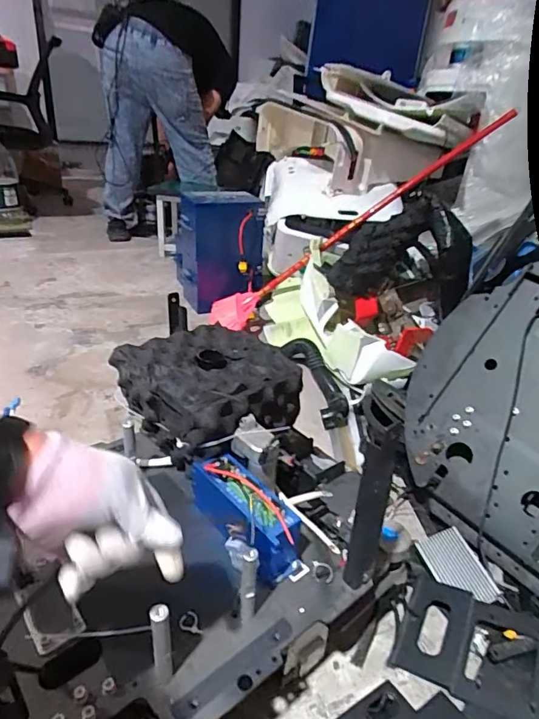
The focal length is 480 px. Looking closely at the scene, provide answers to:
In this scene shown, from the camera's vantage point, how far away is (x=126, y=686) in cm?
44.4

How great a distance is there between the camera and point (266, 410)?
64.7 cm

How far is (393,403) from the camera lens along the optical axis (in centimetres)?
101.7

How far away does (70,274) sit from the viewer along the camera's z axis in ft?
6.155

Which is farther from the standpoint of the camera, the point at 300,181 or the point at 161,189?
the point at 161,189

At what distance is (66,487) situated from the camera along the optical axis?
30.4cm

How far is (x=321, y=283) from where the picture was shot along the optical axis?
4.468 feet

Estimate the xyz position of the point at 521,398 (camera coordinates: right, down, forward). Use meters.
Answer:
(0.409, 0.064, 0.780)

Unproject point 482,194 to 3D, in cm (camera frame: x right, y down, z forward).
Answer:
(77.1, -59.6, 173.4)

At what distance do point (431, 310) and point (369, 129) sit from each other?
0.604 m

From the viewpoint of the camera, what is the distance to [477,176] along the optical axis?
5.540ft

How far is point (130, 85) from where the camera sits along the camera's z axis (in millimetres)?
2066

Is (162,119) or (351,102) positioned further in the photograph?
(162,119)

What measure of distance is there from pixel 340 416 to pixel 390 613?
44.8 centimetres

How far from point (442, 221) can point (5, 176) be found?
7.101 ft

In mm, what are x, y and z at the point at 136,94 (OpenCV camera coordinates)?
(-580, -1152, 2086)

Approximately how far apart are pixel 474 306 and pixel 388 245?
16.88 inches

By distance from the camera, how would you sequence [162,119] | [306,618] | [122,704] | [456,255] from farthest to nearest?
[162,119]
[456,255]
[306,618]
[122,704]

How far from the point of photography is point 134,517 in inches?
13.01

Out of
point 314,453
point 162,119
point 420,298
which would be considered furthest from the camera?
point 162,119

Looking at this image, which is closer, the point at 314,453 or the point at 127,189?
the point at 314,453

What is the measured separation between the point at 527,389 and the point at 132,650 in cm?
67.7

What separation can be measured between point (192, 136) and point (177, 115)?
0.101 m
